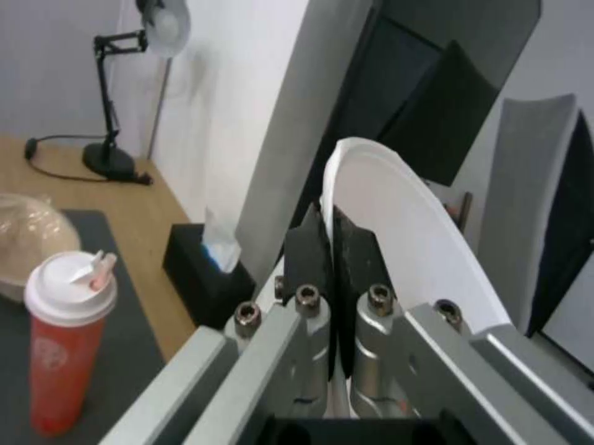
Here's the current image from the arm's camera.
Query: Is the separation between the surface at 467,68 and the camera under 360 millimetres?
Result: no
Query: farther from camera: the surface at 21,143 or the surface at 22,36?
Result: the surface at 22,36
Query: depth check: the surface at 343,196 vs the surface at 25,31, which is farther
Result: the surface at 25,31
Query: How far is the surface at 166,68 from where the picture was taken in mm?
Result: approx. 1044 millimetres
